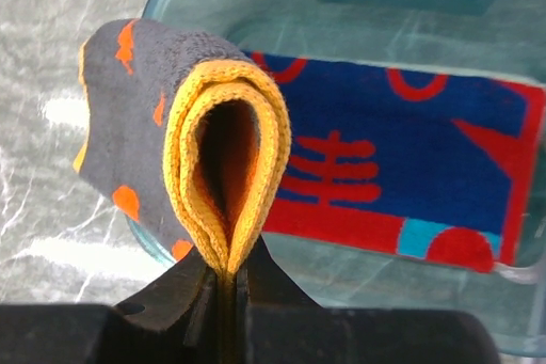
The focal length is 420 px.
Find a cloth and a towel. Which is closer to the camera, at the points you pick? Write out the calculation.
Cloth: pixel (414, 161), depth ≈ 28.2 cm
Towel: pixel (187, 146), depth ≈ 9.3 cm
Comparison: 9.3 < 28.2
Answer: towel
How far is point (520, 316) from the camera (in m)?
0.349
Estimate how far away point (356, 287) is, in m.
0.373
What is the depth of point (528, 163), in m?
0.263
